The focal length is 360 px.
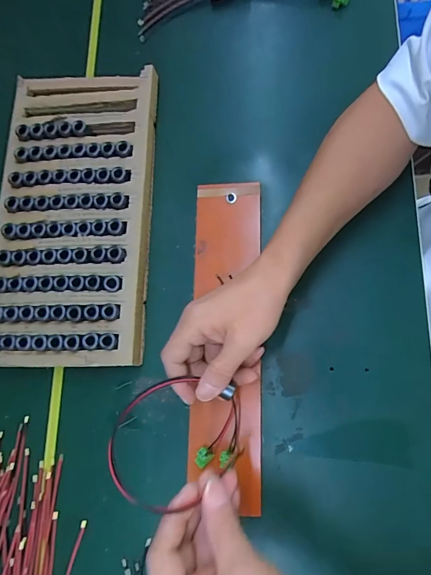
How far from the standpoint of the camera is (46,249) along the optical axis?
0.41m

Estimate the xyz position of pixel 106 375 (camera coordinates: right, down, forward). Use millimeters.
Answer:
(-116, 97, 393)

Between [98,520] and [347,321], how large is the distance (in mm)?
325

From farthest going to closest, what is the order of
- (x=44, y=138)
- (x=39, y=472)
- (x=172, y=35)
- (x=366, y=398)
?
(x=172, y=35) > (x=44, y=138) > (x=39, y=472) > (x=366, y=398)

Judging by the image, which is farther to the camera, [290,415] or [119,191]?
[119,191]

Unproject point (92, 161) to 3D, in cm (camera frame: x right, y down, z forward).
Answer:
(-13.7, -14.0, 43.3)

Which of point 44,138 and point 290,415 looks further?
point 44,138

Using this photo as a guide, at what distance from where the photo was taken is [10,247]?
0.43 meters

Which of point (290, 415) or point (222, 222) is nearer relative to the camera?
point (290, 415)

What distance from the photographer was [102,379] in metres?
0.39

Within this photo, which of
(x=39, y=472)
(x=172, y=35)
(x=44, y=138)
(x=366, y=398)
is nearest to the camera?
(x=366, y=398)

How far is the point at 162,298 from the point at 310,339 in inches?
6.67

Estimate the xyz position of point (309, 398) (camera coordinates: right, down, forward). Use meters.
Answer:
(0.096, 0.114, 0.347)

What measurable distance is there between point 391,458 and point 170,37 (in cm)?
57.8

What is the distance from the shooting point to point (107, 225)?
1.339 ft

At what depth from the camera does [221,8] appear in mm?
502

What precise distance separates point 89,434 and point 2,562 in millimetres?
141

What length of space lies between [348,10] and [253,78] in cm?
14.1

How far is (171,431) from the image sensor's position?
0.37 meters

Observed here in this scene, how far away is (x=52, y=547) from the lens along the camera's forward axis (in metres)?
0.35

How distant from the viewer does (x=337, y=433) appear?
332mm

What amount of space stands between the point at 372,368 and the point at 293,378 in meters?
0.08

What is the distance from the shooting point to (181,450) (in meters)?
0.37
